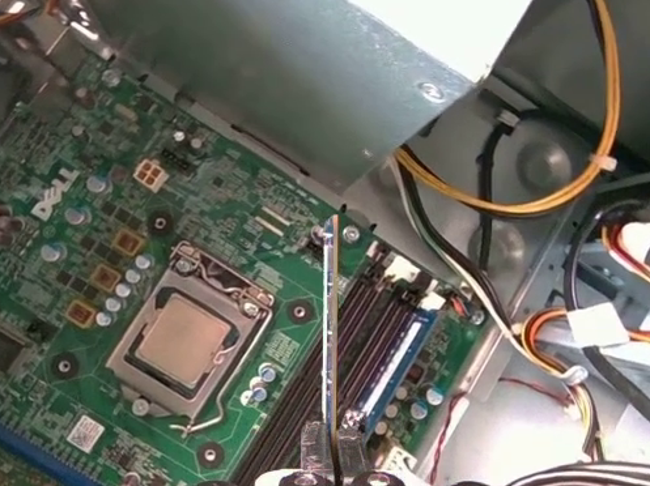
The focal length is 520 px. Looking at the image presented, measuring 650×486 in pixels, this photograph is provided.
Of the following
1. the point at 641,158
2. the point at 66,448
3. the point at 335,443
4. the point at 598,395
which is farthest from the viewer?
the point at 641,158

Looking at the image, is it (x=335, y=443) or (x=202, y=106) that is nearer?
(x=335, y=443)

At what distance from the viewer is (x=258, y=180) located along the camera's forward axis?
9.48 inches

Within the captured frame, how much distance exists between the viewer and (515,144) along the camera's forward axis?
0.901 feet

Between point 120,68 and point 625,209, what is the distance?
229mm

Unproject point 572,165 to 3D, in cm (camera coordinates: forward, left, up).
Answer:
(27.9, -13.0, 4.1)

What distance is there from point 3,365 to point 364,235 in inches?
6.68

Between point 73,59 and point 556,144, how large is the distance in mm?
241

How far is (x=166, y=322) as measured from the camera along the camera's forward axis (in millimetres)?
224

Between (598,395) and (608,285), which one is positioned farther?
(608,285)

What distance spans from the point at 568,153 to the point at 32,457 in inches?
11.53

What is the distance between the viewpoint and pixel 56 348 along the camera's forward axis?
221 mm

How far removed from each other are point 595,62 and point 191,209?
186mm

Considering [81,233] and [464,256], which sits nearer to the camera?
[81,233]

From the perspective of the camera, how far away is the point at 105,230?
227 millimetres

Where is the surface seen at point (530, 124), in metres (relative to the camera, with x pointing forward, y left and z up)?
(0.277, -0.108, 0.062)

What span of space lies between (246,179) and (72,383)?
0.119m

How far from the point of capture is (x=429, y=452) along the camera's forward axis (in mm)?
252

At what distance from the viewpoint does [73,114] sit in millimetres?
229

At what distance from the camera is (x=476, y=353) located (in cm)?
26.3

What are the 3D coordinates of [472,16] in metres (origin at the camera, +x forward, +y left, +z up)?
(0.108, -0.030, 0.047)

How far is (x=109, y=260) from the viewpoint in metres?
0.226

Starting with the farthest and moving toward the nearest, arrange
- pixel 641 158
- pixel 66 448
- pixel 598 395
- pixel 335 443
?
1. pixel 641 158
2. pixel 598 395
3. pixel 66 448
4. pixel 335 443
